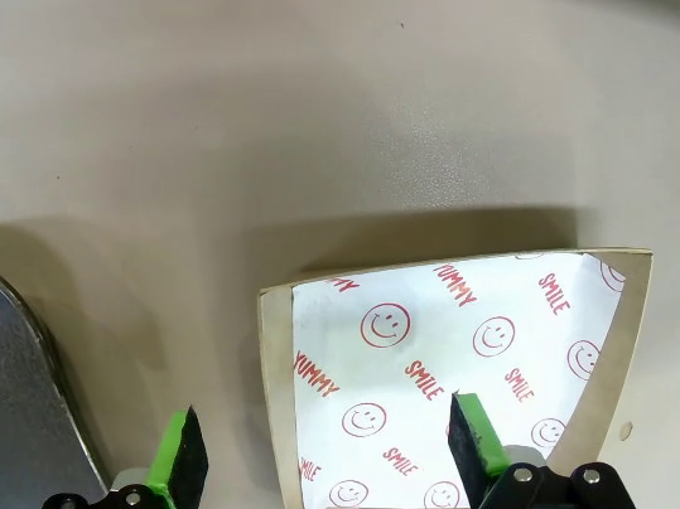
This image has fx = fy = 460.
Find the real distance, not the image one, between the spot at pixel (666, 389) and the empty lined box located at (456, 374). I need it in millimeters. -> 153
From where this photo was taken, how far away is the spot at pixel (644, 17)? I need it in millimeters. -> 143
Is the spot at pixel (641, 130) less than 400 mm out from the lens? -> Yes
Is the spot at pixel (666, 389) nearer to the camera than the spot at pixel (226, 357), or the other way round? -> spot at pixel (226, 357)
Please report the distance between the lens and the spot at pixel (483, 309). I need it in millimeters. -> 164
